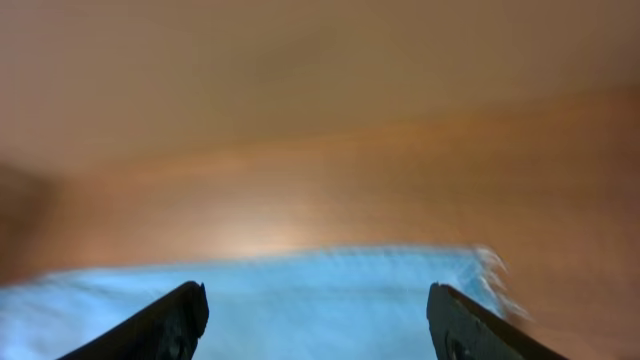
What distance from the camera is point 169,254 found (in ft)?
1.775

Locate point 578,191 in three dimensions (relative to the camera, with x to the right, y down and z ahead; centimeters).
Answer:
(26.3, 1.3, 32.3)

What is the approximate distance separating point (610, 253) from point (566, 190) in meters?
0.067

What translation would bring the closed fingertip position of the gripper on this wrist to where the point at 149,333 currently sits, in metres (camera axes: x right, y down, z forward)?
(-0.034, -0.003, -0.029)

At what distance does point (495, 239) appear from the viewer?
1.115ft

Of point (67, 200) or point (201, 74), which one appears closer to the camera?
point (201, 74)

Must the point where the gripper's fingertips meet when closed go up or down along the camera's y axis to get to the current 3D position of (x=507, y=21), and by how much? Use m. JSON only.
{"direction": "up", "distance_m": 0.162}

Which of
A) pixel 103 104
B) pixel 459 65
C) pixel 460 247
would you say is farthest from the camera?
pixel 103 104

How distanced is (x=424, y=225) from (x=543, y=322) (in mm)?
140

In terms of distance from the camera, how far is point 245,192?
20.47 inches

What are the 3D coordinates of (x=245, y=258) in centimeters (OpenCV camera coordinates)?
(-10.4, 11.6, 47.0)

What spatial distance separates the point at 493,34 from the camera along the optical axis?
0.897 ft

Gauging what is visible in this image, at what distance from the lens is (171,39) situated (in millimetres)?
317

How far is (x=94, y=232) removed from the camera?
0.661 m

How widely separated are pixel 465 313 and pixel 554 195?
1.094ft

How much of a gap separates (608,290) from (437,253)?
146mm

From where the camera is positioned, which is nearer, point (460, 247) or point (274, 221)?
point (460, 247)

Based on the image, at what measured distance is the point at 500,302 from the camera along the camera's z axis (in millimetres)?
316

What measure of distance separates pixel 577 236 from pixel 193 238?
50.7 centimetres

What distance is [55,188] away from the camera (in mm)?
806

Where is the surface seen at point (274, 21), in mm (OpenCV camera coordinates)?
(-37, -137, 282)

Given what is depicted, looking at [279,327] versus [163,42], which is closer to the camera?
[163,42]

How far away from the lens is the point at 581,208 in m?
0.317

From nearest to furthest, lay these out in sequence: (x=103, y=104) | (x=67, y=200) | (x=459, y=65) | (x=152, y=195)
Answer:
(x=459, y=65) < (x=103, y=104) < (x=152, y=195) < (x=67, y=200)

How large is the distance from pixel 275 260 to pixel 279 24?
0.976ft

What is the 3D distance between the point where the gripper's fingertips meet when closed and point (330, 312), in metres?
0.317

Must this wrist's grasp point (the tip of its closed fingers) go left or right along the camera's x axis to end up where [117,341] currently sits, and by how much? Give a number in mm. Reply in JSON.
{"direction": "left", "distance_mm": 36}
